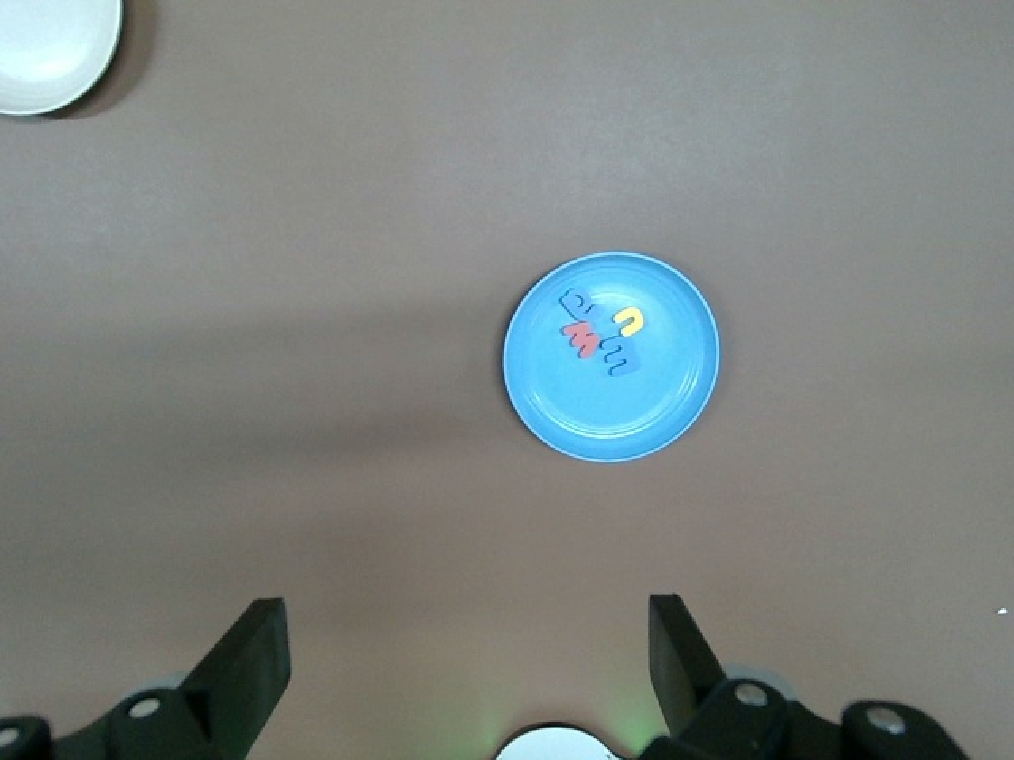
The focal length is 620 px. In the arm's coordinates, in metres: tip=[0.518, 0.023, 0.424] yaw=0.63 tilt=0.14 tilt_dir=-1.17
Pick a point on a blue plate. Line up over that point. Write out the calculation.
Blue plate: pixel (610, 347)
Spot straight below the gripper: (507, 338)
Error right in the image ≈ 0.096 m
Error up in the image ≈ -0.012 m
Image right, in the arm's axes = (cos(yaw), sin(yaw)) = (cos(0.63), sin(0.63)) = (0.808, 0.589)
Image up, in the arm's axes = (-sin(yaw), cos(yaw)) = (-0.589, 0.808)
Move = error right * image right + error up * image up = 0.096 * (0.808, 0.589) + (-0.012) * (-0.589, 0.808) = (0.085, 0.047) m
Target = tip + move = (0.518, 0.023) + (0.085, 0.047) = (0.603, 0.070) m
Length of the move = sqrt(0.085^2 + 0.047^2) = 0.097 m
Already lined up (within 0.02 m)? 0.097 >= 0.02, so no
